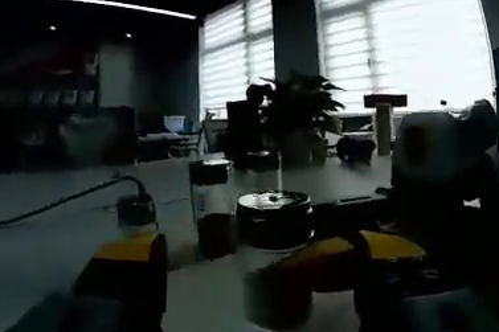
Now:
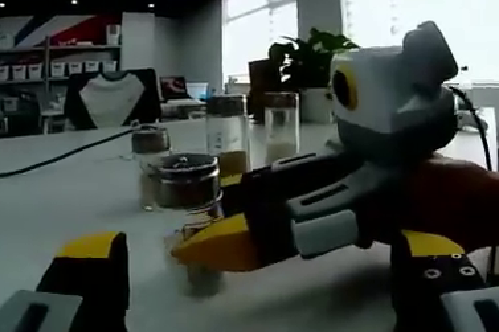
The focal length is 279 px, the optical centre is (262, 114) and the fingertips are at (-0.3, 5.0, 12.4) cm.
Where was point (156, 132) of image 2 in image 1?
[142, 205]
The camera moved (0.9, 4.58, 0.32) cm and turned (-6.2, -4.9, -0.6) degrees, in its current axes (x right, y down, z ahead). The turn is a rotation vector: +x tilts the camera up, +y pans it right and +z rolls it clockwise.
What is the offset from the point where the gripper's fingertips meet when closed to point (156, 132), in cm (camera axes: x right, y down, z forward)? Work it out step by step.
Same point in image 1: (142, 205)
Lens distortion: too large to triangulate
Depth: about 28.5 cm
Right of the camera: about -11.4 cm
Down from the camera: about 2.0 cm
From the fingertips = (right, down, depth) - fingertips = (-11.4, 2.0, 28.5) - (-0.3, 5.0, 12.4) = (-11.1, -3.0, 16.1) cm
Between the fingers? no
